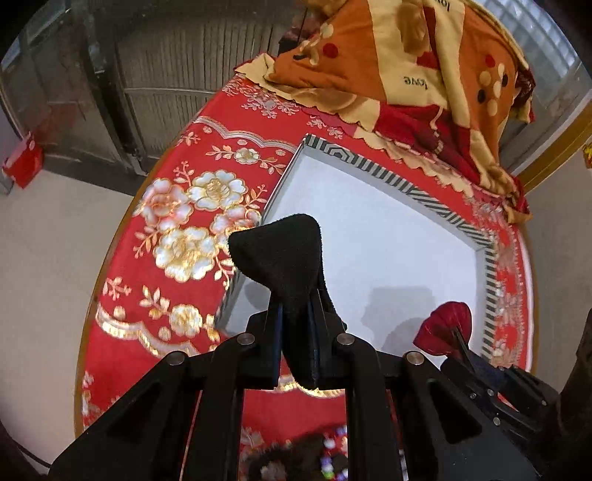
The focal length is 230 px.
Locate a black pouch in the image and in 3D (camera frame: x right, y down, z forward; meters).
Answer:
(285, 259), at (-0.004, 0.008, 0.110)

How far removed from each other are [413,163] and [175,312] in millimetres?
392

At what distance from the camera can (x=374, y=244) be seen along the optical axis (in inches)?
9.75

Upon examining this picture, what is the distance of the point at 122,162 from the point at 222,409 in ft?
4.54

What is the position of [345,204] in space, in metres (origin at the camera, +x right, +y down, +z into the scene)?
(0.060, -0.043, 0.258)

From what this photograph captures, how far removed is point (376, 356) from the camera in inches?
2.72

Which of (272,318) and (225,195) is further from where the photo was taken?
(225,195)

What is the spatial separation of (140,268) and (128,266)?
14mm

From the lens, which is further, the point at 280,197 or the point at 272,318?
the point at 280,197

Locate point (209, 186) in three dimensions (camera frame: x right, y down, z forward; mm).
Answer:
(-92, -62, 236)

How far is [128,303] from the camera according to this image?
0.17 meters

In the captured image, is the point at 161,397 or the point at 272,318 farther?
the point at 272,318

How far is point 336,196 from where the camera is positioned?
260 millimetres

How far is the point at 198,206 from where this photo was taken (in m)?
0.22

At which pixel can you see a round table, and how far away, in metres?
(178,222), 0.212 metres

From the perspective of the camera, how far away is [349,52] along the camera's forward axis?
0.29 meters

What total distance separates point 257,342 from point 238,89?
0.38 meters

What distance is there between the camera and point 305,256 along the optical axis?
0.12m

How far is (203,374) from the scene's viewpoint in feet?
0.22
